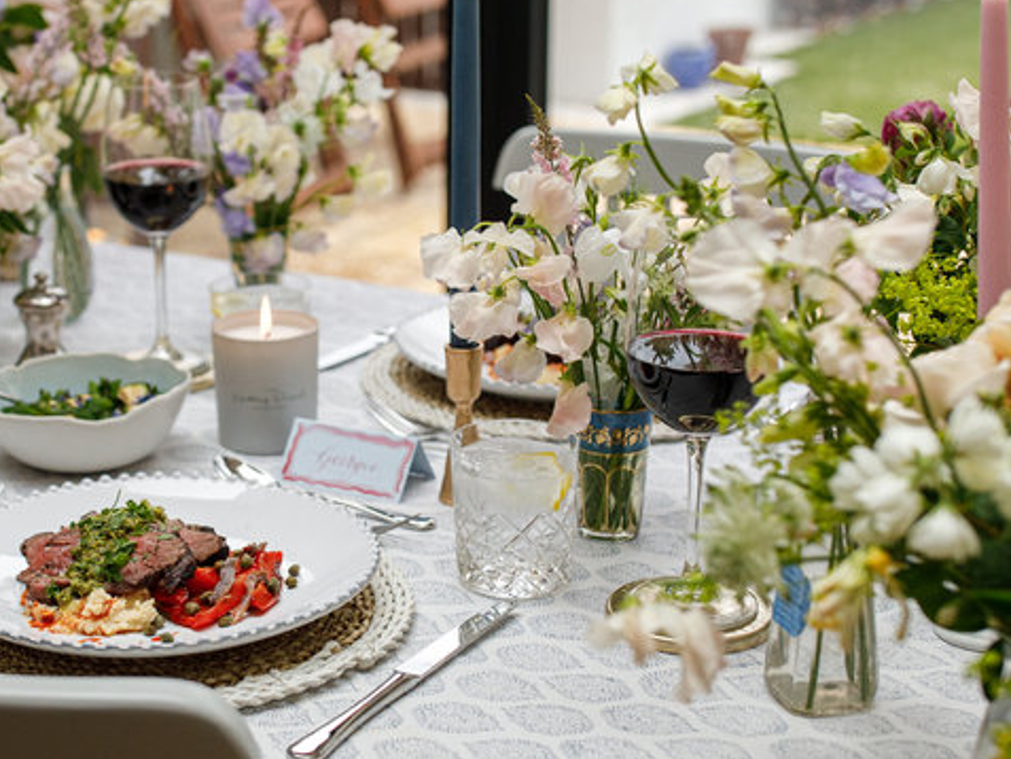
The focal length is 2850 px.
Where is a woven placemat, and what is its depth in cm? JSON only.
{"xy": [208, 668], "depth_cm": 173.7}
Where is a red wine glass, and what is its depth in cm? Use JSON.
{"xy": [694, 410], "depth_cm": 173.8}
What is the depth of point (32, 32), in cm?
233.0
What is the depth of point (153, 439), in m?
2.039
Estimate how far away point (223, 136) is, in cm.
222.4
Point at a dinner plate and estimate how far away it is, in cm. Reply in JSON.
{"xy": [193, 501], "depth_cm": 194.4}
